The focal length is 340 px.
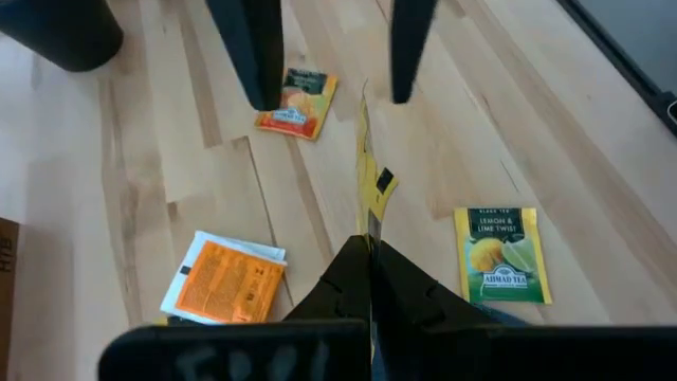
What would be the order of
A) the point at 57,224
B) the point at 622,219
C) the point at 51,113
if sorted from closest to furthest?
the point at 622,219, the point at 57,224, the point at 51,113

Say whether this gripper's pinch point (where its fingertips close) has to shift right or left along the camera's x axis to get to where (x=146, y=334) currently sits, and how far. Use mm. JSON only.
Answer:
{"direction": "left", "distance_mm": 30}

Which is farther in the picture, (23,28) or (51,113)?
(51,113)

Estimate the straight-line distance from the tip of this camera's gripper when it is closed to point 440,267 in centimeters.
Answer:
18.2

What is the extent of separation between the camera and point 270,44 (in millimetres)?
88

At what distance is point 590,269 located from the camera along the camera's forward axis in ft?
0.86

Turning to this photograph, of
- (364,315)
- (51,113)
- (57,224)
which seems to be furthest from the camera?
(51,113)

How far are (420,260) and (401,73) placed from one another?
0.725 ft

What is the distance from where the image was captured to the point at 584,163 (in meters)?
0.30

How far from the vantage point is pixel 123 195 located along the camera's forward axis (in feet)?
1.05

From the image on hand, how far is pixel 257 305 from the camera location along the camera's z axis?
0.26 metres

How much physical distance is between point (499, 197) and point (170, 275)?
28.6 centimetres

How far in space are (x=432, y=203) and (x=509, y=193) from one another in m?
0.07

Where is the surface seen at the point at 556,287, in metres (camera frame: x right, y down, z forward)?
(0.165, 0.072, 0.260)

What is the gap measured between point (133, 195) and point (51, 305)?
0.11 meters

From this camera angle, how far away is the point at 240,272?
27.1cm

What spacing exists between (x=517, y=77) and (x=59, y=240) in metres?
0.46

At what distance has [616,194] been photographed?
28.4 centimetres

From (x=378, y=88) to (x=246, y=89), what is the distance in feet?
0.91

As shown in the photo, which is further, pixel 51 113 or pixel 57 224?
pixel 51 113

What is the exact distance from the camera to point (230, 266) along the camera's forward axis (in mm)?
274

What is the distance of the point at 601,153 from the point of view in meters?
0.30

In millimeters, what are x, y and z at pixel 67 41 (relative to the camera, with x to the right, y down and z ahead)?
(-282, -156, 348)

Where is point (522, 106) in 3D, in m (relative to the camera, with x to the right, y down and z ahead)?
(0.172, -0.083, 0.324)

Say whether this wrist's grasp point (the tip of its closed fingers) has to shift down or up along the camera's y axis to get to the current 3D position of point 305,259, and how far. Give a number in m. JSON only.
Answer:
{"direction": "down", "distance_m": 0.036}

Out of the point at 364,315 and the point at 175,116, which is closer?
the point at 364,315

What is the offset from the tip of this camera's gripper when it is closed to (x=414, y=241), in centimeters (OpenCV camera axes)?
(5.0, 2.1, 17.3)
